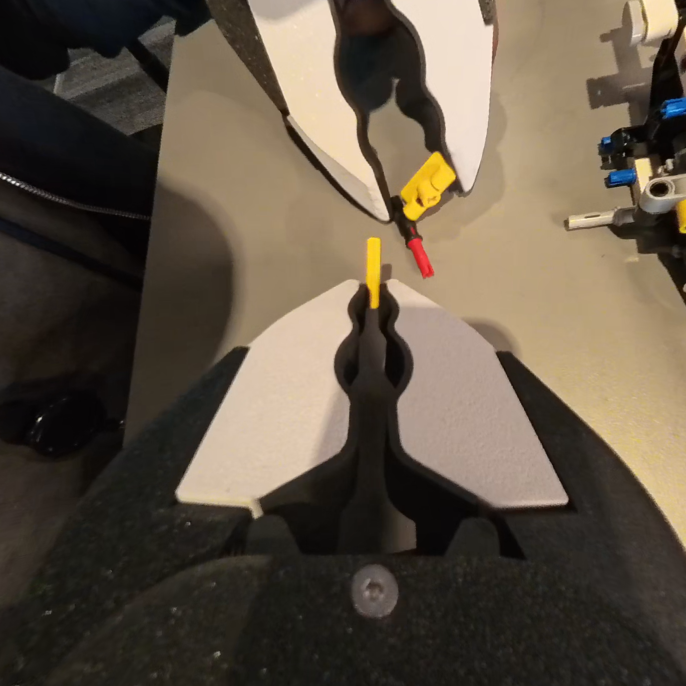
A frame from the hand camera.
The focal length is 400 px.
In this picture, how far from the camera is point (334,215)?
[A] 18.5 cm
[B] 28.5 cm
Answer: [A] 18.5 cm
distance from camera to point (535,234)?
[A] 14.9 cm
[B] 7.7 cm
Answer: [A] 14.9 cm
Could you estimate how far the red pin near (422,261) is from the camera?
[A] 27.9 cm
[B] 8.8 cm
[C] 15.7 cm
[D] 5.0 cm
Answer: [C] 15.7 cm
